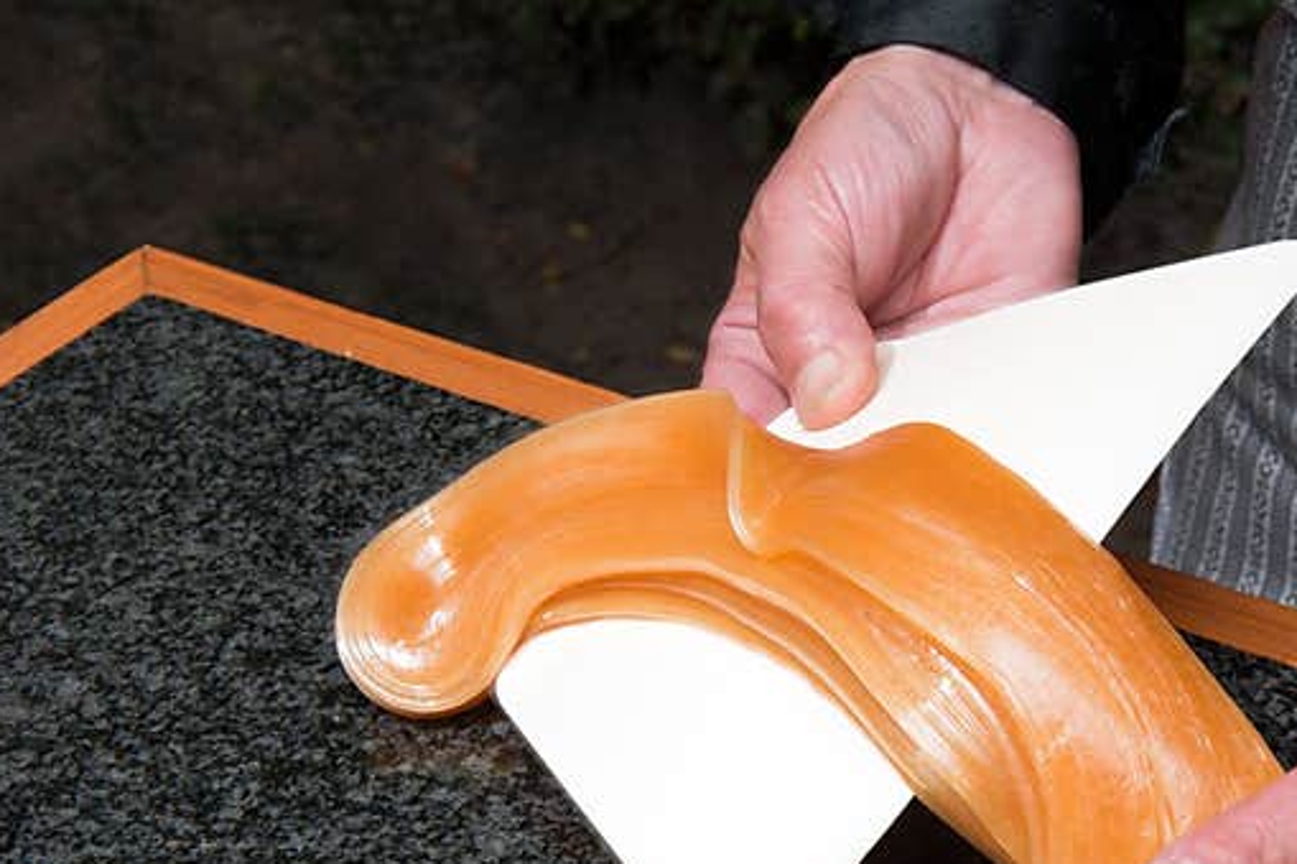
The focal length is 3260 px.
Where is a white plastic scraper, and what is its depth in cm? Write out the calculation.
Pixel: (755, 725)
Endpoints: (617, 855), (1282, 243)
Span in the image = sqrt((1282 - 617)^2 + (855 - 243)^2) = 904 px
Actual span: about 18.8 cm
Depth = focal length * actual span / span in the image = 3260 * 18.8 / 904 = 67.8 cm
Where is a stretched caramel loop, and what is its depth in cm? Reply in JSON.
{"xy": [880, 638], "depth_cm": 65.8}
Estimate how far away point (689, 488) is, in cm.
69.6
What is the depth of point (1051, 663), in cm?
64.5
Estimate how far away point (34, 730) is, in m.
0.71
